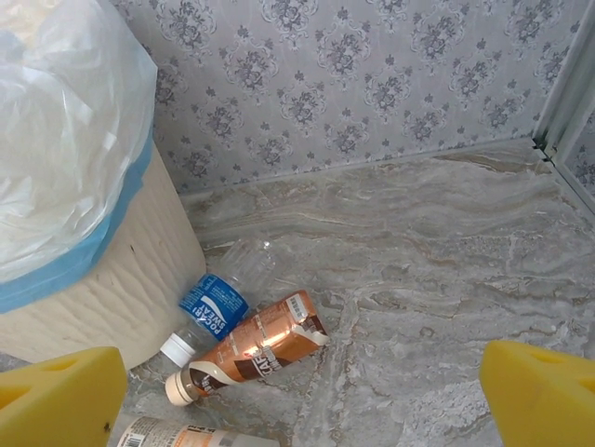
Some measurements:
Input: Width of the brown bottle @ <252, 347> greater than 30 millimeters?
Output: yes
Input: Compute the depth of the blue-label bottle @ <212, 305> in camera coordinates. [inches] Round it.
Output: 14 inches
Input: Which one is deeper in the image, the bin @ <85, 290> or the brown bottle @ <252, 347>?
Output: the brown bottle
